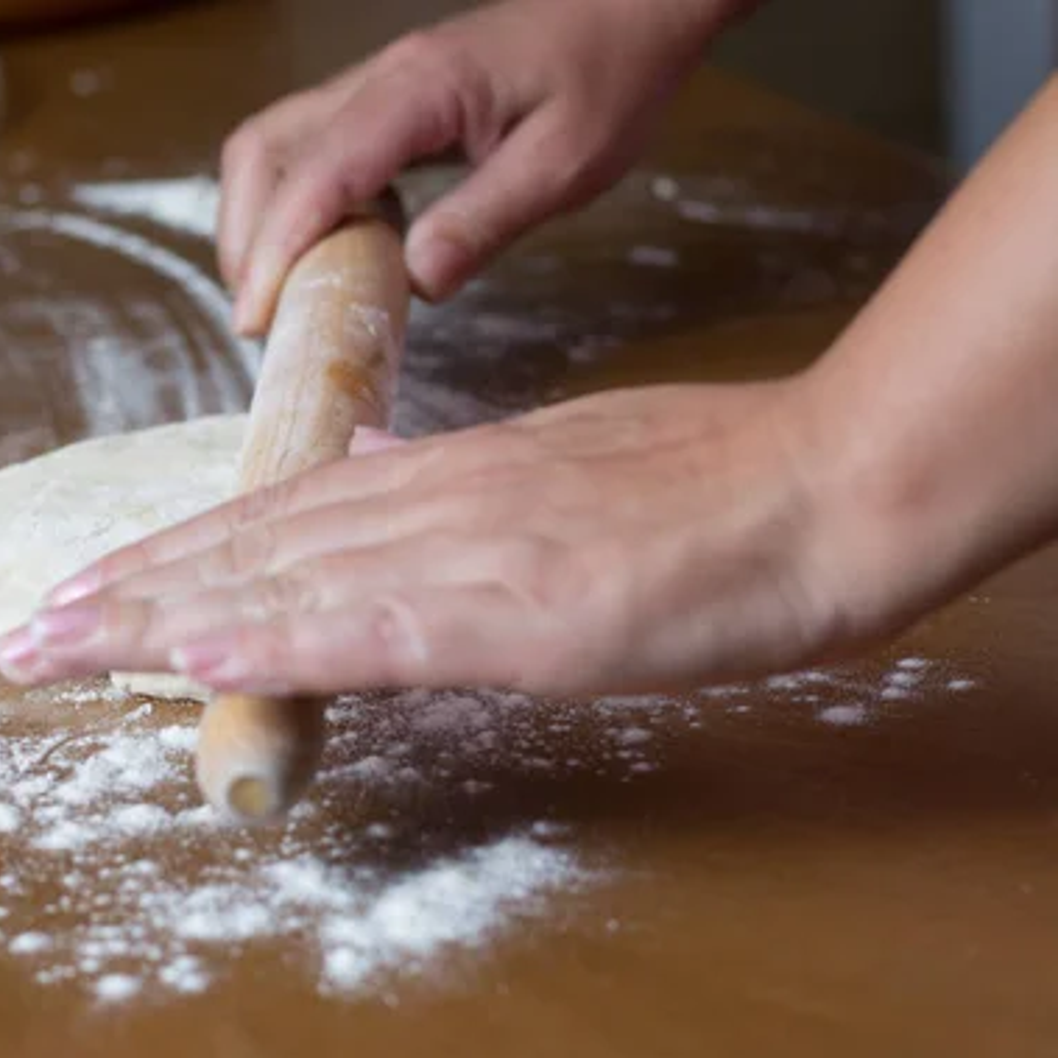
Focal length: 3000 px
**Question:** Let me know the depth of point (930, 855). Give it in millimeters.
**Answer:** 544

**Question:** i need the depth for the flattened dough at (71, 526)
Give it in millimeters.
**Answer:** 660

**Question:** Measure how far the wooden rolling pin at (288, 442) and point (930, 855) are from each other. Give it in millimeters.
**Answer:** 152

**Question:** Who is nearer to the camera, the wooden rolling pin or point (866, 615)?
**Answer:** point (866, 615)

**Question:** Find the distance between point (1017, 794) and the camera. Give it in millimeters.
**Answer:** 561

